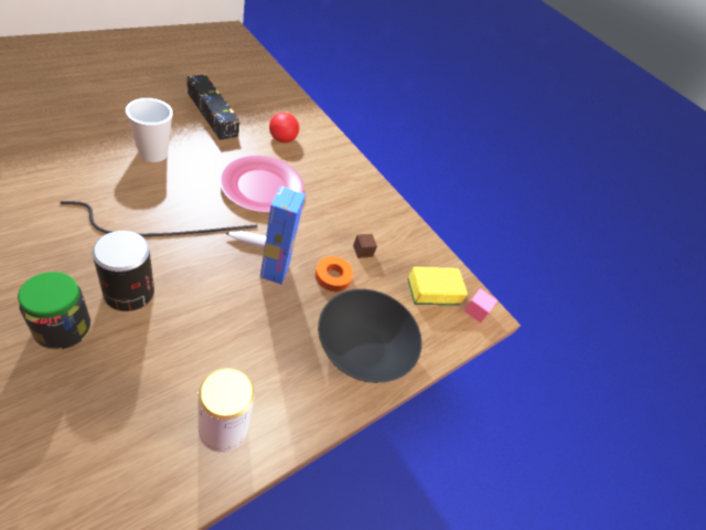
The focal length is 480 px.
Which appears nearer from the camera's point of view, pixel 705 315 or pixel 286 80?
pixel 286 80

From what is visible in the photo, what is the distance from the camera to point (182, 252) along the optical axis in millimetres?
841

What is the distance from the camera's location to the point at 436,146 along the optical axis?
2.764 metres

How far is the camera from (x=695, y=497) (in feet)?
5.729

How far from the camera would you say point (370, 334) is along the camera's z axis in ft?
2.700

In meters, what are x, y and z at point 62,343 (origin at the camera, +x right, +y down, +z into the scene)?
(-0.403, 0.109, 0.671)

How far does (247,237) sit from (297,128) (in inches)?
12.78

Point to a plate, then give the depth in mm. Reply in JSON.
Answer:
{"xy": [257, 180], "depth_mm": 993}

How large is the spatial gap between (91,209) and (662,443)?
208.6cm

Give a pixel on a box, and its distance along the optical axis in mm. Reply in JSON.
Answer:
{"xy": [213, 107], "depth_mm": 1044}

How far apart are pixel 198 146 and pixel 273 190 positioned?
0.195m

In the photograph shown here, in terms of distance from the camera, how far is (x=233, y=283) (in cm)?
82.6

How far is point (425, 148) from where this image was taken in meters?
2.723

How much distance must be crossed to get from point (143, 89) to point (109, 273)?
60.5cm

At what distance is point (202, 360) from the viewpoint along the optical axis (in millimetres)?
726

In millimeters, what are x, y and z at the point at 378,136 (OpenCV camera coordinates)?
(144, -715, 2690)

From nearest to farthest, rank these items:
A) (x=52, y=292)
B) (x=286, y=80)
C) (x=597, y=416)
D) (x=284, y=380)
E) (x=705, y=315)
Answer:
(x=52, y=292) → (x=284, y=380) → (x=286, y=80) → (x=597, y=416) → (x=705, y=315)

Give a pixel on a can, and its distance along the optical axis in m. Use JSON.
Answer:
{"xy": [224, 409], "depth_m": 0.566}

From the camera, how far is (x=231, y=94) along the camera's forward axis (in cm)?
116.4

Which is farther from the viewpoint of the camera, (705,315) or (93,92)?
(705,315)
